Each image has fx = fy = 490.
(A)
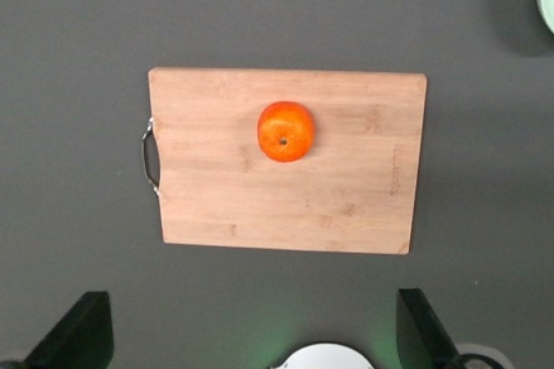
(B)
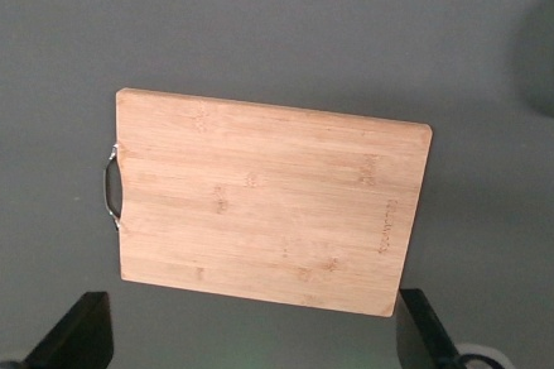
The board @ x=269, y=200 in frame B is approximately 32.6 cm in width.
